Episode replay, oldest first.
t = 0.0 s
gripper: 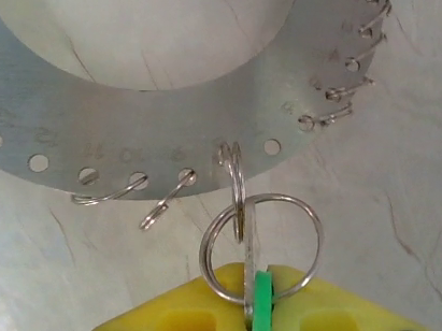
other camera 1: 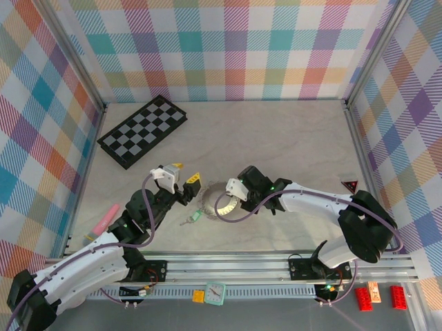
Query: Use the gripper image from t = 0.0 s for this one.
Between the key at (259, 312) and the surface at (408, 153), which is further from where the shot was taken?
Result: surface at (408, 153)
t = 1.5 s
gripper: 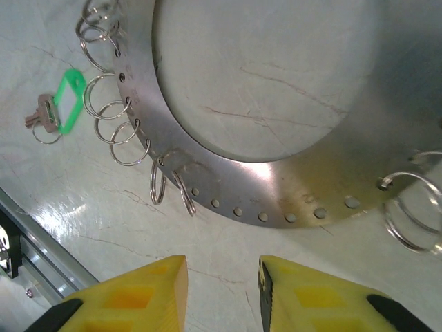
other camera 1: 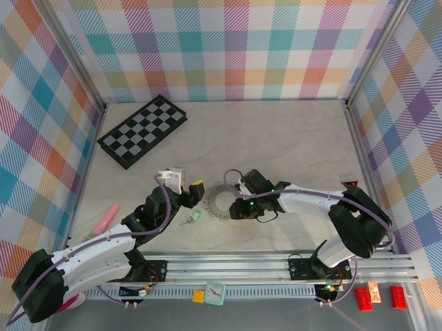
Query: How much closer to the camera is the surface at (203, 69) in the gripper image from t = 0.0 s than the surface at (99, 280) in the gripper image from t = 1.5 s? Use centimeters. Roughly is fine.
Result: 7
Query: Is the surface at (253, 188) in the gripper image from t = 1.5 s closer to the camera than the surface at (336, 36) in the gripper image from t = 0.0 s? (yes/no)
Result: Yes
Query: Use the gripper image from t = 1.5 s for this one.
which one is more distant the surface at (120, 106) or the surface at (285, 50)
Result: surface at (120, 106)
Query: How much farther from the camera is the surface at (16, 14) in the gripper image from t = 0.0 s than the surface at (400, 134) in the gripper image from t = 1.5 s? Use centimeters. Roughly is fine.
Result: 5
